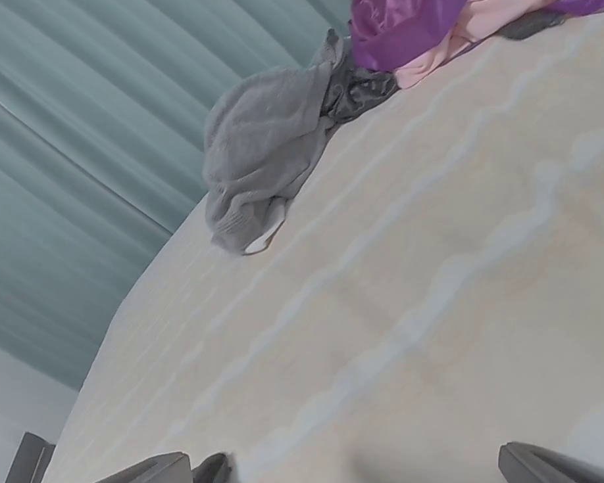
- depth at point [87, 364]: 79.8 in
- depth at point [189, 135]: 57.6 in
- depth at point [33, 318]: 72.2 in
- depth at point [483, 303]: 4.2 in
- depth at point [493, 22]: 9.0 in
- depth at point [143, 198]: 62.0 in
